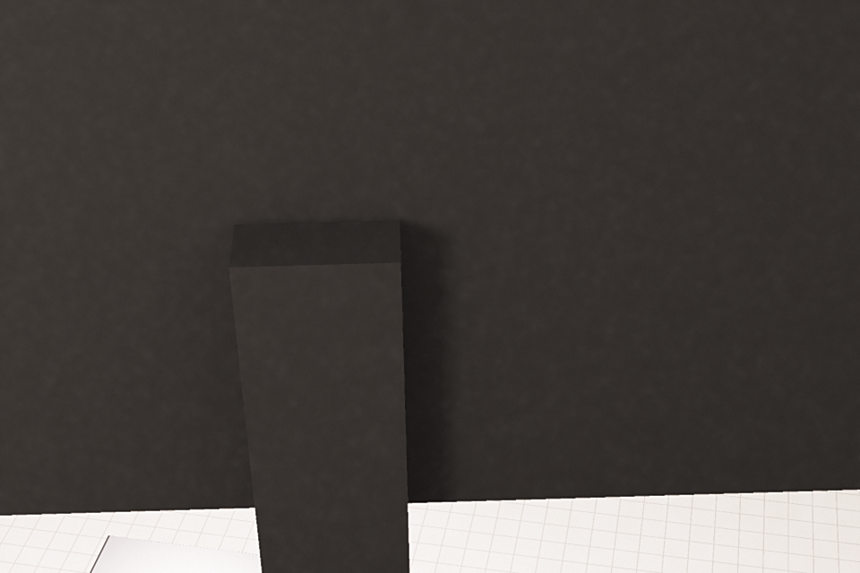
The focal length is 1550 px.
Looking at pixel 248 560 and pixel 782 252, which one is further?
pixel 248 560

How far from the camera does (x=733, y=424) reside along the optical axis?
1.893 feet

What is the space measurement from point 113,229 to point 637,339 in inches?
7.34

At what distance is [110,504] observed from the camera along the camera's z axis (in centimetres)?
59.1

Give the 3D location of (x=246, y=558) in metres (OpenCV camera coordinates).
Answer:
(-0.092, 0.137, 0.781)

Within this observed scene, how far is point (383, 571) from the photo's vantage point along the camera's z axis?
0.579 meters

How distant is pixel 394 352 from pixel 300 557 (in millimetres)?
101

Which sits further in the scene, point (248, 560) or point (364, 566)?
point (248, 560)

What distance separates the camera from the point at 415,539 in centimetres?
190.0

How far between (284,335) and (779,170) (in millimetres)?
172

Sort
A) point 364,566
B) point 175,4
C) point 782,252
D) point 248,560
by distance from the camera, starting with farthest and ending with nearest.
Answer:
point 248,560, point 364,566, point 782,252, point 175,4

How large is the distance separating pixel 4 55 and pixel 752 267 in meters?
0.257

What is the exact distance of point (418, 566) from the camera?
6.113ft

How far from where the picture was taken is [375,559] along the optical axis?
57.5 centimetres

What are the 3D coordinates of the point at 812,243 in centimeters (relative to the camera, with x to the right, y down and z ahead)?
(13.1, -1.5, 53.1)

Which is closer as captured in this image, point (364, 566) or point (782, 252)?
point (782, 252)

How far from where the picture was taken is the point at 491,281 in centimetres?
53.6

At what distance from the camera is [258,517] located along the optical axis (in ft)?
1.839

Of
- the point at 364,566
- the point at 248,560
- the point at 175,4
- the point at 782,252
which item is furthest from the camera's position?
the point at 248,560

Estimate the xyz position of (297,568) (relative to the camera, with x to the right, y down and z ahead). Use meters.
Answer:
(-0.049, 0.105, 0.576)

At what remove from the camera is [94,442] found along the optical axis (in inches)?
22.55

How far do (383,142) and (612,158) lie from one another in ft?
0.246

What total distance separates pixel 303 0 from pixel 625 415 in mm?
201
